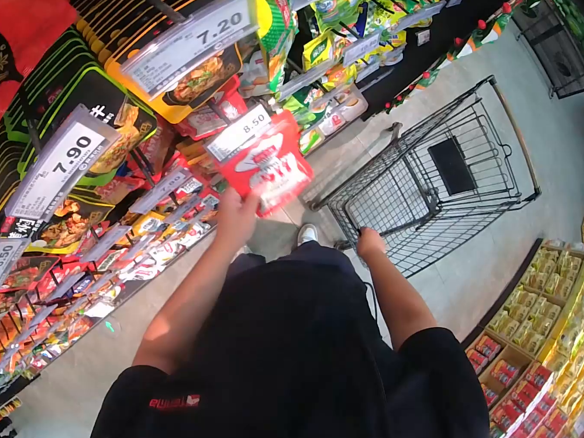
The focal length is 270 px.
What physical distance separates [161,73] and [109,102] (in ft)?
0.336

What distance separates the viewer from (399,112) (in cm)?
148.0

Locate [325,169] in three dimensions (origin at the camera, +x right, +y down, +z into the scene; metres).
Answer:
(0.192, -0.272, 1.461)

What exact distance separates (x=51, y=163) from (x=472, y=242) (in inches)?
75.43

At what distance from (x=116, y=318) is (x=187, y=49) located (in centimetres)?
174.5

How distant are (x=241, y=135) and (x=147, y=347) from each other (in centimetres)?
36.5

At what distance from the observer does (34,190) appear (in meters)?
0.116

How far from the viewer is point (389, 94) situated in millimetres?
1143

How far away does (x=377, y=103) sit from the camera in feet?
4.119

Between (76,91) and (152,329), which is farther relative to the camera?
(152,329)

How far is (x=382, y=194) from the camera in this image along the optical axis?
106.3 centimetres

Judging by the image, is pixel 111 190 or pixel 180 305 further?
pixel 111 190

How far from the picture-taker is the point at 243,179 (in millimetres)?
413

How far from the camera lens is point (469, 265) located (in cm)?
148.3

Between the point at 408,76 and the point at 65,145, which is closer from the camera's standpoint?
the point at 65,145

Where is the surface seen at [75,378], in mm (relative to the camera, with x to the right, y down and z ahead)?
(-1856, 1466, 1439)

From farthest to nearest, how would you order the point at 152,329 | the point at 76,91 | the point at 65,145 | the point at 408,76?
the point at 408,76
the point at 152,329
the point at 76,91
the point at 65,145

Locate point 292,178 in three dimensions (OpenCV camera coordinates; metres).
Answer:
(0.001, -0.072, 0.466)

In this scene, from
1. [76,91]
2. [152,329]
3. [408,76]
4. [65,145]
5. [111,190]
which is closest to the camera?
[65,145]

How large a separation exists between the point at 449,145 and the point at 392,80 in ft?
1.339

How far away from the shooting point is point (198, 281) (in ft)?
1.313

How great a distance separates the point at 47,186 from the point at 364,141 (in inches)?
62.79

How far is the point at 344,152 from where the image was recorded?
4.829 feet
